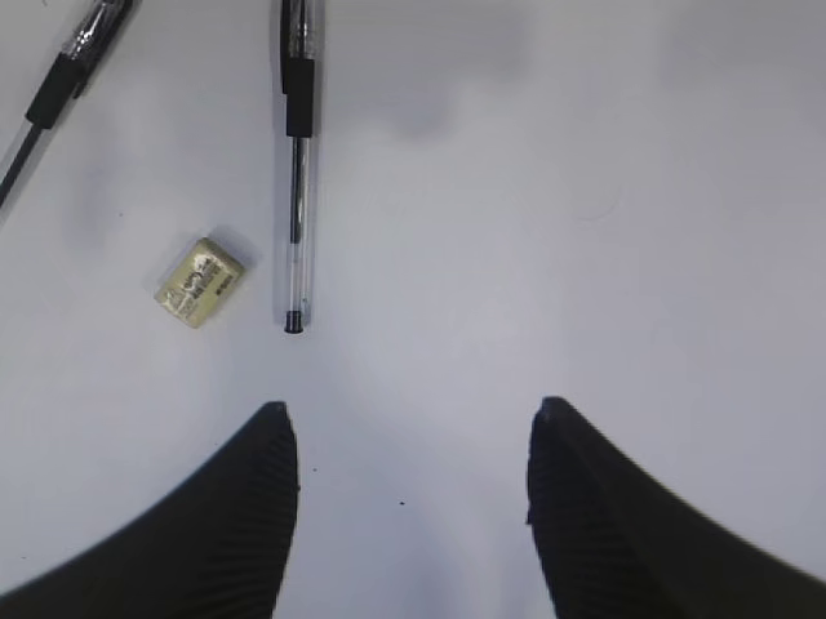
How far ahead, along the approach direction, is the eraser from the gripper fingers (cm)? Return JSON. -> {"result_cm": 14.2}
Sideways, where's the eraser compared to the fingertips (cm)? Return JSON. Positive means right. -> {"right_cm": -8.4}
